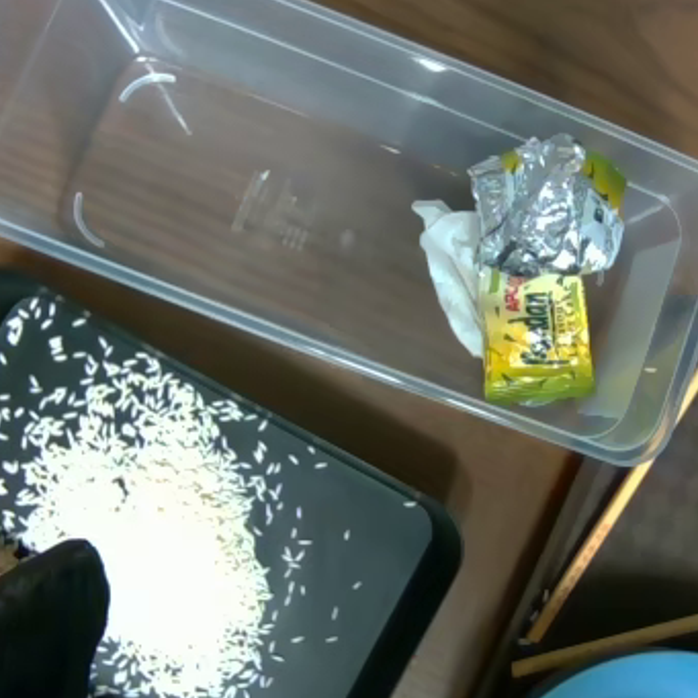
Looking at this frame, how far are the fingertips from the black tray near <369, 531>?
1. 26.1 centimeters
2. 15.6 centimeters
1

